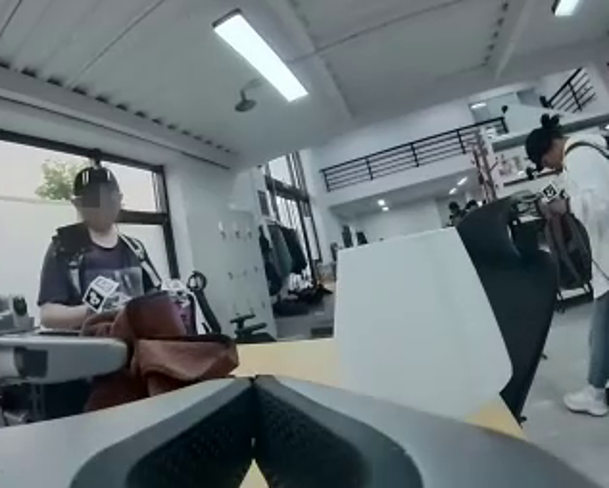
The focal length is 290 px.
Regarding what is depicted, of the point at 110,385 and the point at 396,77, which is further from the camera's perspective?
the point at 396,77

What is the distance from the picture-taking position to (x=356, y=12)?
1.977 m

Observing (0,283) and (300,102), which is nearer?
(0,283)

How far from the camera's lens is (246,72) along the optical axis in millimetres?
2455

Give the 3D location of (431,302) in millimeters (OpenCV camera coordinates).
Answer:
(119, 54, 265)

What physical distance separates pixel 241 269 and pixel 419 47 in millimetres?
3096

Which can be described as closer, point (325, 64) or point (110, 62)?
point (110, 62)

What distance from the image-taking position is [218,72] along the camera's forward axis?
7.624 feet

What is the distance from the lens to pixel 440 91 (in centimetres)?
338.7

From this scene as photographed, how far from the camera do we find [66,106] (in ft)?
5.805

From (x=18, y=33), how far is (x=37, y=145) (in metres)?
1.093

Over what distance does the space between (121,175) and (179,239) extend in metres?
0.990

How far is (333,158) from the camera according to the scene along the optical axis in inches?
200.75

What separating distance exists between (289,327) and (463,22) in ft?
13.290

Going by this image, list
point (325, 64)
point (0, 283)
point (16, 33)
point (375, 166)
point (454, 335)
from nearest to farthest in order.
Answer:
point (454, 335)
point (16, 33)
point (0, 283)
point (325, 64)
point (375, 166)

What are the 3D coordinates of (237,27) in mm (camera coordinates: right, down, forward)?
(-363, -1298, 1454)

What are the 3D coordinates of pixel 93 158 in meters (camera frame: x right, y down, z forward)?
(-2.117, -0.875, 2.388)

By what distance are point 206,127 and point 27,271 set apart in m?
2.541

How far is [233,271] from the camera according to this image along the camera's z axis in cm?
313.0

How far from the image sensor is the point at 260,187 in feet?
15.205

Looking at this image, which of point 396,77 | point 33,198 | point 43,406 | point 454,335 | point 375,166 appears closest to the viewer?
point 43,406

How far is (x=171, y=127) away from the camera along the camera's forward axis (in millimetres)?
3033

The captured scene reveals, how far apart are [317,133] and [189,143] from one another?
1.756 meters
